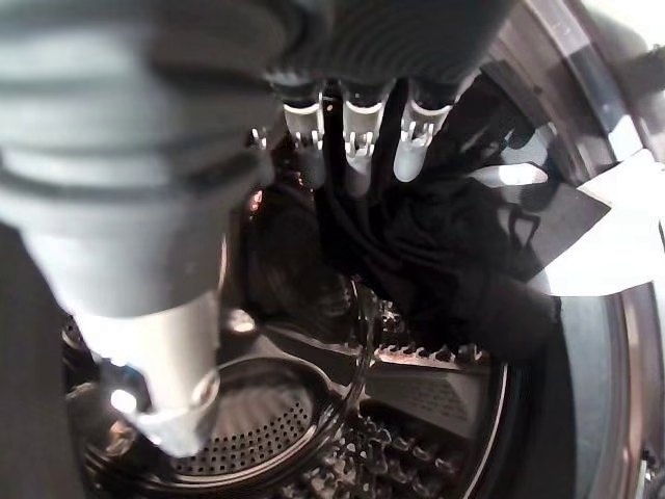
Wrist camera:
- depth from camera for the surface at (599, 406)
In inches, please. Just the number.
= 8
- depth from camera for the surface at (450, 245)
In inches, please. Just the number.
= 10
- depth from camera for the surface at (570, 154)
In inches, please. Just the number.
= 9
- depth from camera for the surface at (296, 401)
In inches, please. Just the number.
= 22
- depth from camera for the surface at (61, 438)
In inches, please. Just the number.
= 5
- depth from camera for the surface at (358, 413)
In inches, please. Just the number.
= 21
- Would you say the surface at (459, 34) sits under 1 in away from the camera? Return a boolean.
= false
